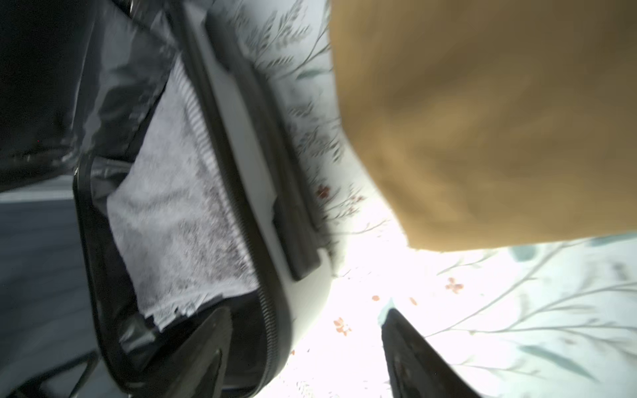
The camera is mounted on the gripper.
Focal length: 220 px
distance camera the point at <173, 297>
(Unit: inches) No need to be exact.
~11 in
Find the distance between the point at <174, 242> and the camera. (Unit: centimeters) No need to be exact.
~28 cm
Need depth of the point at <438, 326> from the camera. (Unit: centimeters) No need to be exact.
~17 cm
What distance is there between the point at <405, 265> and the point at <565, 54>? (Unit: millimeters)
~147 mm
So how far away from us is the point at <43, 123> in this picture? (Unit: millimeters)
~290 mm
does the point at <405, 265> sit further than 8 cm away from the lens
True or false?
true
